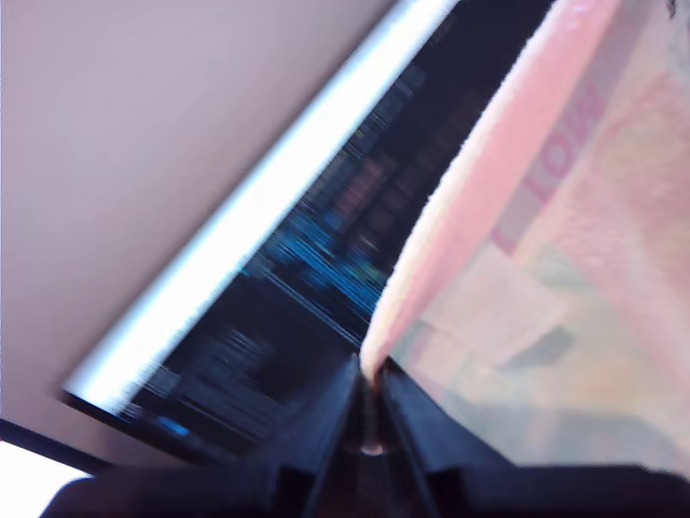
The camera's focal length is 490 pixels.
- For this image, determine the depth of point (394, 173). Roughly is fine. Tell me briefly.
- Maybe 312 millimeters.
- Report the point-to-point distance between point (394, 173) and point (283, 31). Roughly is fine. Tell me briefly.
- approx 111 millimeters
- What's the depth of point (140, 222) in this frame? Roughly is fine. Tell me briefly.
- 294 millimeters.
